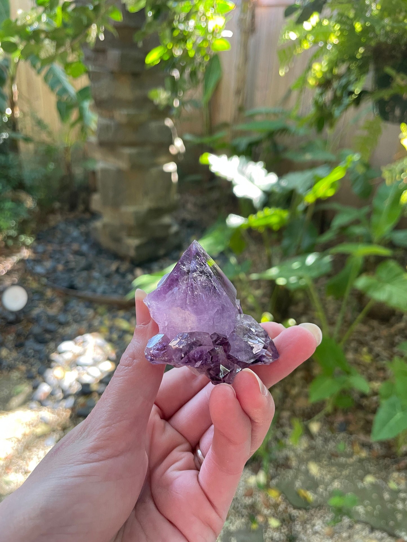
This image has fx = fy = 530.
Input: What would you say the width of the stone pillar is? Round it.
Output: Best guess: 0.3 m.
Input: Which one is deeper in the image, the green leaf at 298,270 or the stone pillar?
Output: The stone pillar is further.
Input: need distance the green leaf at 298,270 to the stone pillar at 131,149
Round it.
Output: Just about 1.0 m.
